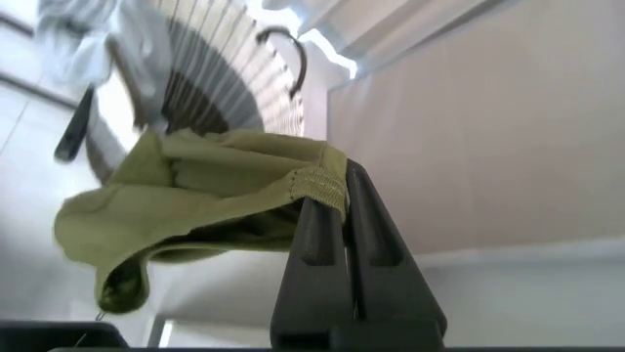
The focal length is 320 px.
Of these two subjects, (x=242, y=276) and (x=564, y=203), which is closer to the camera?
(x=564, y=203)

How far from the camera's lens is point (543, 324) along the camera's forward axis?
711mm

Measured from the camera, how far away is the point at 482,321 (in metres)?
0.816

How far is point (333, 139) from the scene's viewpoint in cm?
134.1

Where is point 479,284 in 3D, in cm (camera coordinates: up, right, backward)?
(-29.0, 45.7, -83.9)

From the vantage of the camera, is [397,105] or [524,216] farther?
[397,105]

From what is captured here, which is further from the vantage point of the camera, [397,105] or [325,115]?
[325,115]

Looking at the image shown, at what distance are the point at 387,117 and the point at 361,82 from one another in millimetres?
256

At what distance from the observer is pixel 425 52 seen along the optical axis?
1173mm

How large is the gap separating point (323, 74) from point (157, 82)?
100.8 cm

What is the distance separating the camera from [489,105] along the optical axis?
92.7cm

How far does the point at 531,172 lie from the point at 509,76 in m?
0.307

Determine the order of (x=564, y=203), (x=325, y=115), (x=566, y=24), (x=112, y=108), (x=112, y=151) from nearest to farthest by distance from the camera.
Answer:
(x=112, y=108), (x=112, y=151), (x=564, y=203), (x=566, y=24), (x=325, y=115)

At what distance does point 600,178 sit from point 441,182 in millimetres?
360

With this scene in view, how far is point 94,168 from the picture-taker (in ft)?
2.492

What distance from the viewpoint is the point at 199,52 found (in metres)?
0.756

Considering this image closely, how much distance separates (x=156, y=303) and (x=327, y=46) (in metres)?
1.241

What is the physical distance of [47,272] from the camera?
677 millimetres

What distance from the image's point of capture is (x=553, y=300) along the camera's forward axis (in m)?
0.711

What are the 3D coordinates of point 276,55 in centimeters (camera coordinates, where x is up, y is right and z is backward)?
(24.8, -6.8, -64.4)

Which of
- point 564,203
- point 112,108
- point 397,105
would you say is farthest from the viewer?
point 397,105

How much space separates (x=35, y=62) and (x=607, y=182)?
136.4 centimetres

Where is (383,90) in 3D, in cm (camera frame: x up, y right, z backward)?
(34.4, 29.3, -126.1)
